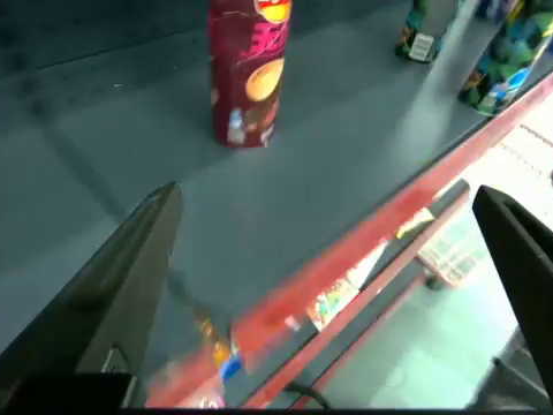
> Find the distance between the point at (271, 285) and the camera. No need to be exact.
0.31 m
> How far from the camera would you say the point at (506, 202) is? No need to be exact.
0.11 m
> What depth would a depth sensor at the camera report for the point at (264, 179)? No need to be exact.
0.39 m
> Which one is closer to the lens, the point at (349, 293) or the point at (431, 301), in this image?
the point at (349, 293)
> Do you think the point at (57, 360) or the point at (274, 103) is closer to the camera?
the point at (57, 360)
